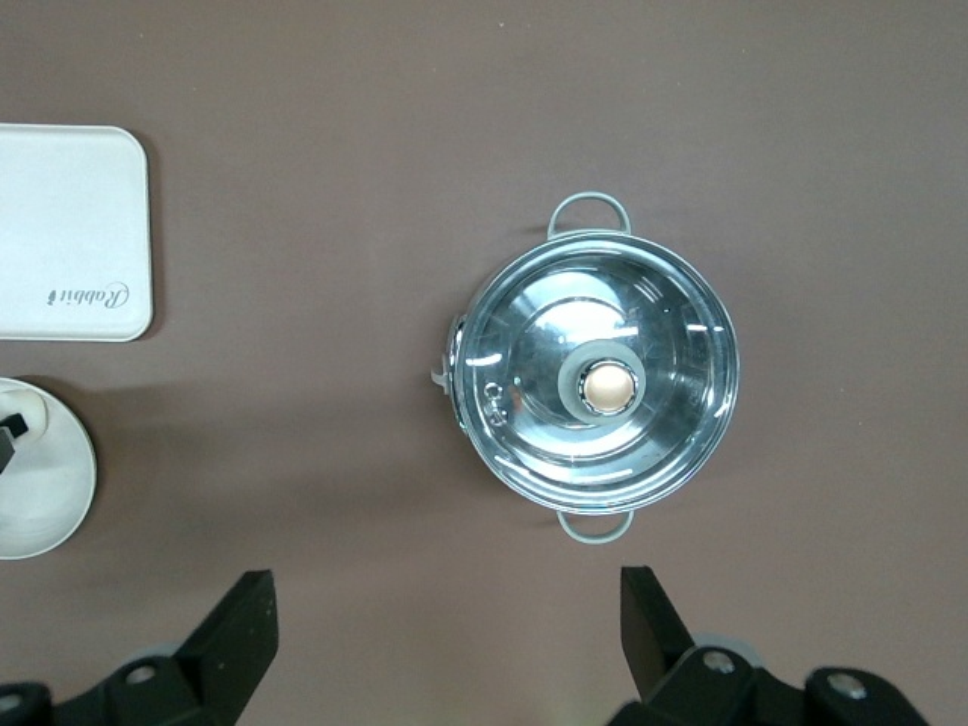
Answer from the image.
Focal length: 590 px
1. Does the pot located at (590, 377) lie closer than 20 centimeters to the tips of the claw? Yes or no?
No
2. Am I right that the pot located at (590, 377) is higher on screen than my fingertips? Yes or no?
Yes
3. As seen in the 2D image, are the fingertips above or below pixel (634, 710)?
Above
